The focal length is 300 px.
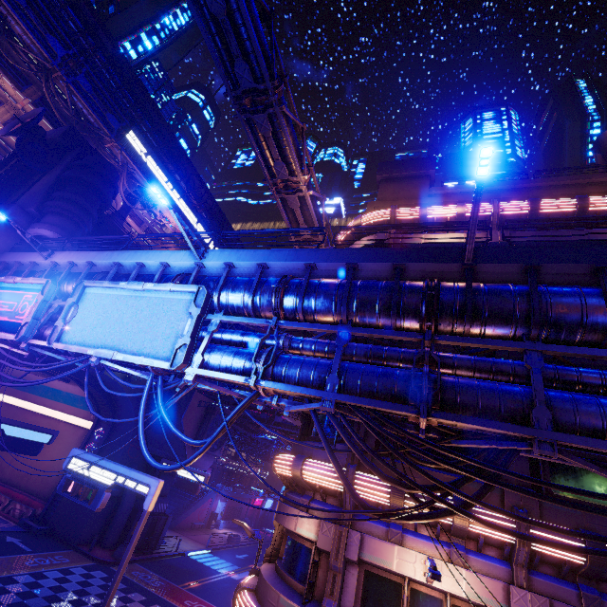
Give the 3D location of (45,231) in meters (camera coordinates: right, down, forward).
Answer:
(-15.78, -4.39, 18.59)

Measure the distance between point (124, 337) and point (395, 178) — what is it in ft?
67.0

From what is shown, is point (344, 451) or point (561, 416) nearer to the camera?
point (561, 416)

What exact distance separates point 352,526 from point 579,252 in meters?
10.9

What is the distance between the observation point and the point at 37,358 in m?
16.5

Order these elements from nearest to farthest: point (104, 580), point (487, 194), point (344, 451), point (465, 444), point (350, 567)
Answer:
point (465, 444)
point (344, 451)
point (350, 567)
point (487, 194)
point (104, 580)

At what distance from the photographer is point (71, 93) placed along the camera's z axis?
3578 centimetres

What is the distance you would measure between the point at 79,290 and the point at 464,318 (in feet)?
49.6

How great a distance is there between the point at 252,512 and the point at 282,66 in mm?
65550

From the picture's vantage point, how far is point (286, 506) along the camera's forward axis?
38.6 ft

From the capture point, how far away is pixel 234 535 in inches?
1540

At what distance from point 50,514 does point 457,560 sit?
3316cm

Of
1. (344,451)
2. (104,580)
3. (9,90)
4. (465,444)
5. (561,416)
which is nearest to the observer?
(561,416)

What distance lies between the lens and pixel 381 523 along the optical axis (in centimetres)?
1034

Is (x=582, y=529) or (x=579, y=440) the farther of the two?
(x=582, y=529)

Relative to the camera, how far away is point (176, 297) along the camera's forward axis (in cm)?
1136

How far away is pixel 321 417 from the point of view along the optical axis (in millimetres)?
13953

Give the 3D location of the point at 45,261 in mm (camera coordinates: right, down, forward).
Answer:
(-14211, -2329, 16750)

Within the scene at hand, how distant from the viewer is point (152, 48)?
3002 inches

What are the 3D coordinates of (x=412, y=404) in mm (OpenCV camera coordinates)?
(2944, 2738, 8227)

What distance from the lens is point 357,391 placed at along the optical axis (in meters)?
8.85

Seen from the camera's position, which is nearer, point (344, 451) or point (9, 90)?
point (344, 451)

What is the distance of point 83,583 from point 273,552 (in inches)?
599
